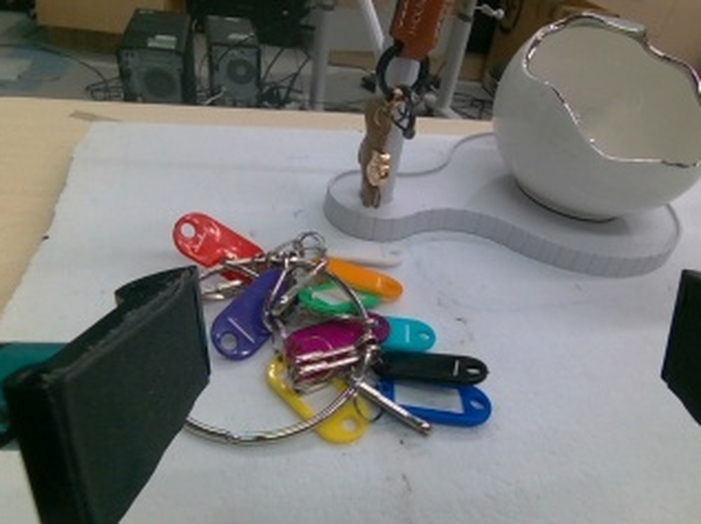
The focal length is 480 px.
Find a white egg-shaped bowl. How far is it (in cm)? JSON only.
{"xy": [607, 116], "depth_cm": 34.8}
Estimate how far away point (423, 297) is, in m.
0.248
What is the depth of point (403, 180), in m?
0.312
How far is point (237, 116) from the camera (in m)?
0.417
